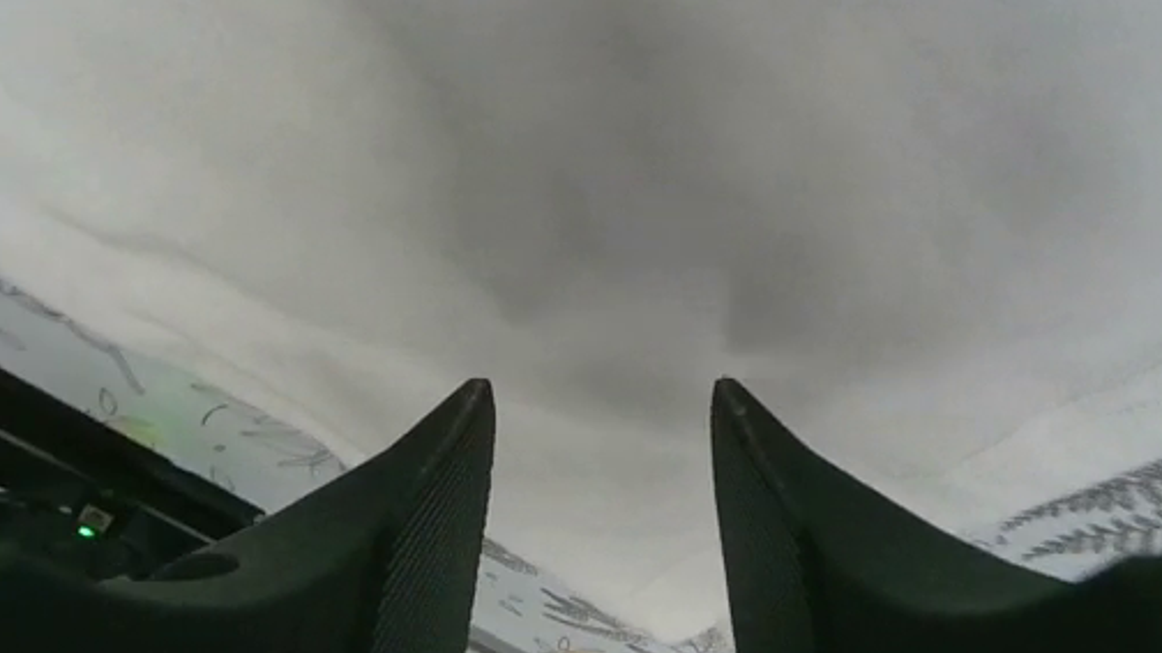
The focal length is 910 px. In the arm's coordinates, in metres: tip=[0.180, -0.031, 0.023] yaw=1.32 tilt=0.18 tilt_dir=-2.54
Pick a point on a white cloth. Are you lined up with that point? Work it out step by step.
White cloth: pixel (874, 70)
Going straight down, the gripper lands at: (612, 324)
Gap right in the image ≈ 0.036 m
Gap up in the image ≈ 0.055 m
Image right, in the arm's axes = (cos(yaw), sin(yaw)) = (cos(1.32), sin(1.32)) = (0.248, 0.969)
Image up, in the arm's axes = (-sin(yaw), cos(yaw)) = (-0.969, 0.248)
Move = gap right × image right + gap up × image up = 0.036 × (0.248, 0.969) + 0.055 × (-0.969, 0.248) = (-0.044, 0.049) m
Target = tip + move = (0.180, -0.031) + (-0.044, 0.049) = (0.136, 0.018) m
Length of the move = √((-0.044)² + 0.049²) = 0.066 m
Lined up (within 0.02 m)? 0.066 ≥ 0.02, so no
